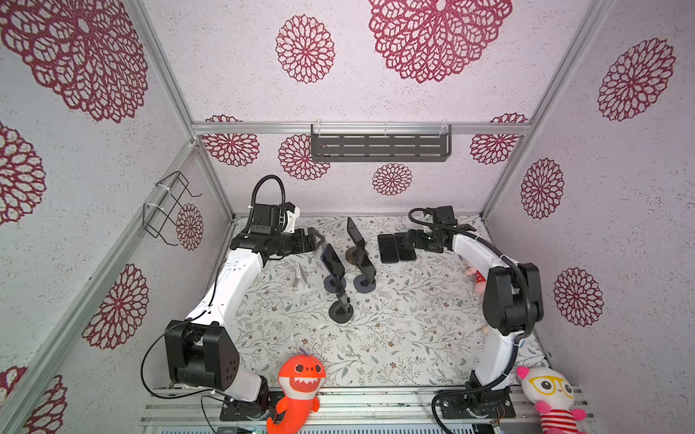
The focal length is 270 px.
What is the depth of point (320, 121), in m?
0.938
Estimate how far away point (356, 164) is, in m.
1.102
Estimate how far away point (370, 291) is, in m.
0.991
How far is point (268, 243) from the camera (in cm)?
60.3
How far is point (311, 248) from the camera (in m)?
0.733
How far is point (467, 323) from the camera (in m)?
0.919
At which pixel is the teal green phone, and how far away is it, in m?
(388, 252), 1.100 m
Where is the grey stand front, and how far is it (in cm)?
(340, 311), 90.3 cm
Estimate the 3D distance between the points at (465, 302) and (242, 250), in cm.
78.3
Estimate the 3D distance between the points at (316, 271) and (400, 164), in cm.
54.7
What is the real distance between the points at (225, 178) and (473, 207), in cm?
111.3
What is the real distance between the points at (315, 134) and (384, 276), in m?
0.580
